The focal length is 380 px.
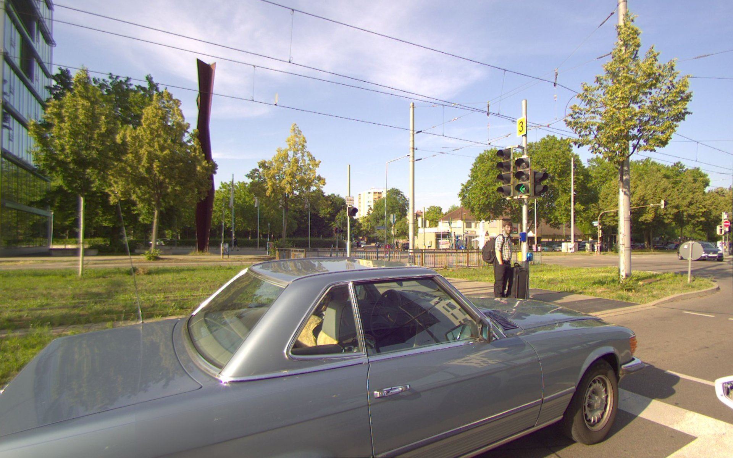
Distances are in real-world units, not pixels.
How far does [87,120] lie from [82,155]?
111 centimetres

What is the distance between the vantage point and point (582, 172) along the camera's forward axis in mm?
59102

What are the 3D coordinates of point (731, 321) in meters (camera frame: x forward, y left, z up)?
(6.59, -6.35, -1.52)

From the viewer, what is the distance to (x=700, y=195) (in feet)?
202

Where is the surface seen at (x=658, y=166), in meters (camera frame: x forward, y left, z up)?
(68.85, -53.01, 11.55)

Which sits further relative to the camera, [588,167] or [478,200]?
[588,167]

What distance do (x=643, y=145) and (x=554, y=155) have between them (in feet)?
152

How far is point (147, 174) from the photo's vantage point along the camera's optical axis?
1072 inches

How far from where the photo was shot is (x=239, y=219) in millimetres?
63164

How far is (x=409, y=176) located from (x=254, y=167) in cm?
1492

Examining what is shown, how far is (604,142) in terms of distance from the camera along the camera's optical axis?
31.1 ft

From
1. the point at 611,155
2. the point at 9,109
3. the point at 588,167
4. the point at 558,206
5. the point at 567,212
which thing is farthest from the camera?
the point at 588,167

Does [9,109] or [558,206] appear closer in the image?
[9,109]

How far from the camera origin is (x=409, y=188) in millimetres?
21715

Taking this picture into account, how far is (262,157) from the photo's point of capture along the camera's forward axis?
98.1 ft

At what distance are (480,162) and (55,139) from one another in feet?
169

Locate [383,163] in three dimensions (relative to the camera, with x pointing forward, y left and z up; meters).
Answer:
(38.23, -1.46, 6.69)

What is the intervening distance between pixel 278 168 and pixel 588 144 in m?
23.8

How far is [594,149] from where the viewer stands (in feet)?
34.7

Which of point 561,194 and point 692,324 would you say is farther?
point 561,194

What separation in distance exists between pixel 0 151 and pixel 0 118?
8354 mm

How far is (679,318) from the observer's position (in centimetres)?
676

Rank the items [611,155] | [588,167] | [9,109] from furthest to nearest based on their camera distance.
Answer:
[588,167] → [9,109] → [611,155]
